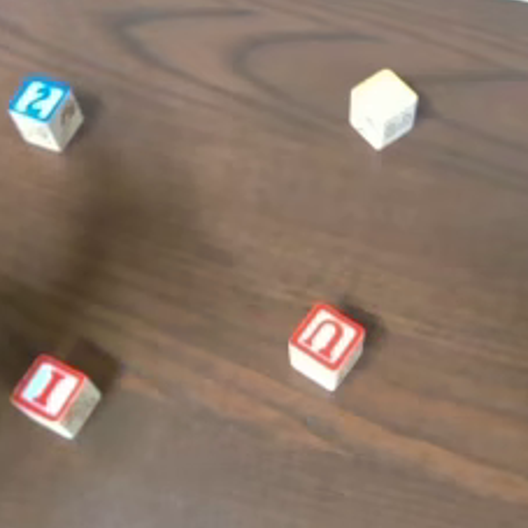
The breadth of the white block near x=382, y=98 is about 3.9 centimeters.
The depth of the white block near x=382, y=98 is 46.0 centimeters.
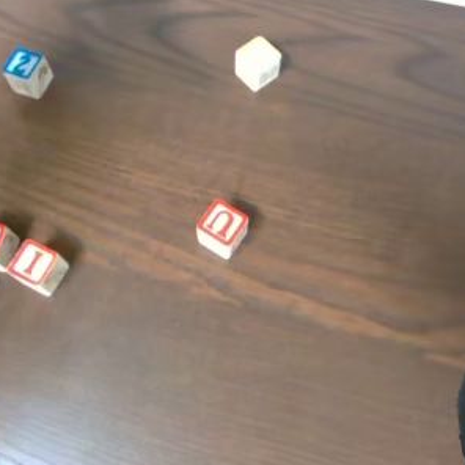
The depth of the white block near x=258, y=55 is 45.2 centimeters.
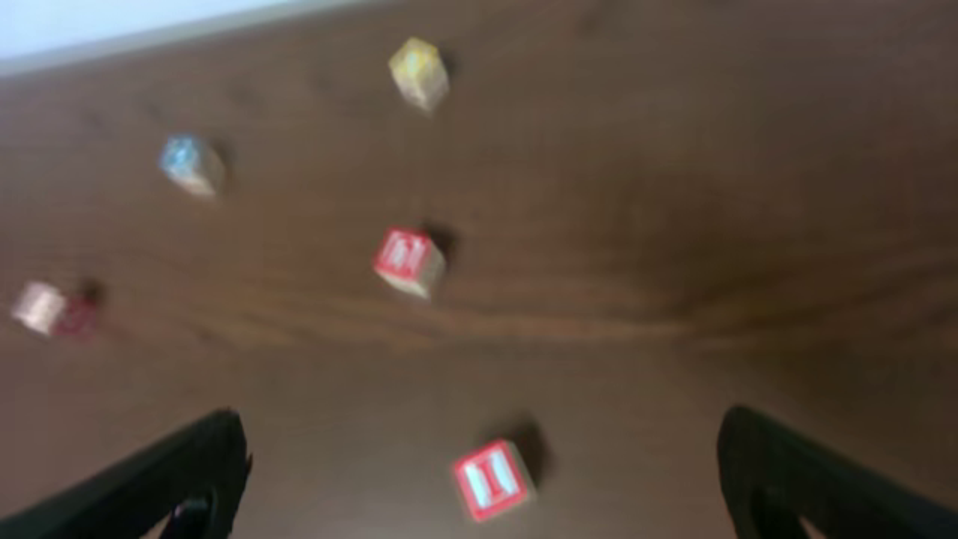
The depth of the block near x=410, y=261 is 30.7 centimeters.
